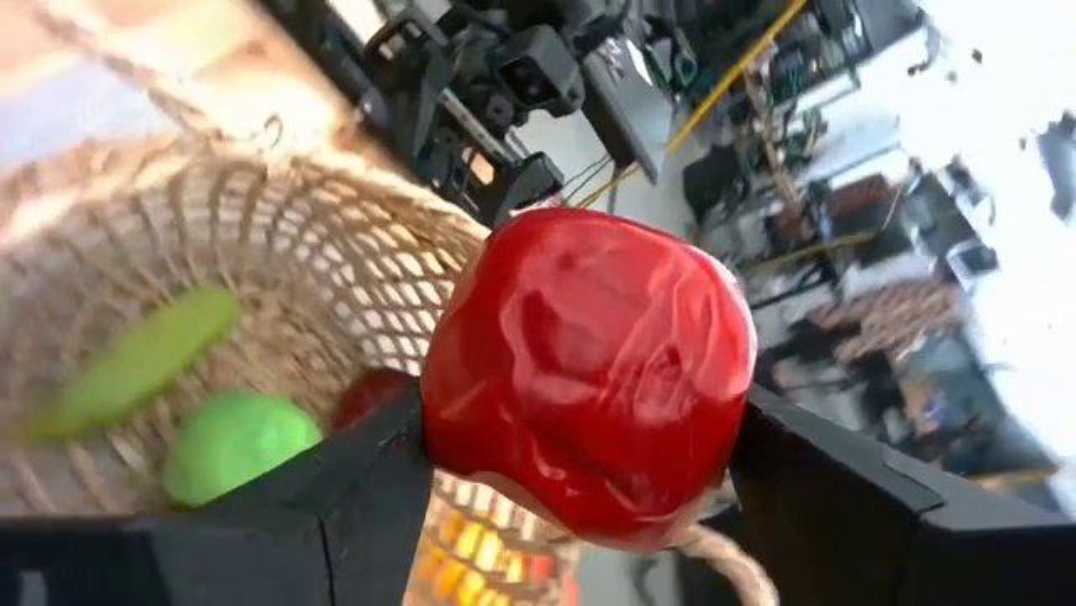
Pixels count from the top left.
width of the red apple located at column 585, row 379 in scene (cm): 5
